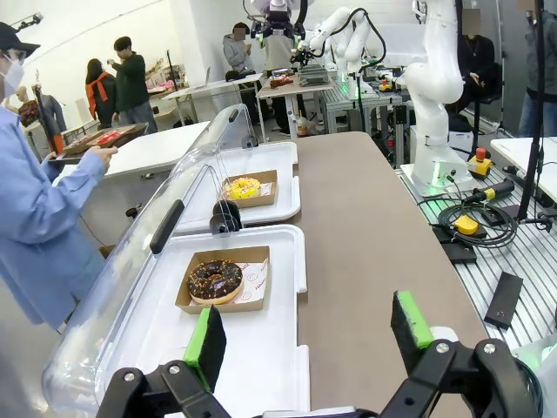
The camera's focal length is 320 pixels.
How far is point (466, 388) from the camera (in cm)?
8.2
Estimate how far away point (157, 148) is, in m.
1.387
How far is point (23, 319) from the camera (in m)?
1.679
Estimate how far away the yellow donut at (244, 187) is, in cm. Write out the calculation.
True span ≈ 8.7 cm
Opposite edges: (224, 191), (260, 185)
Span in the image = √((260 - 224)² + (191 - 185)²) = 36 px
Depth = focal length · true span / span in the image = 320 · 8.7 / 36 = 77.3 cm
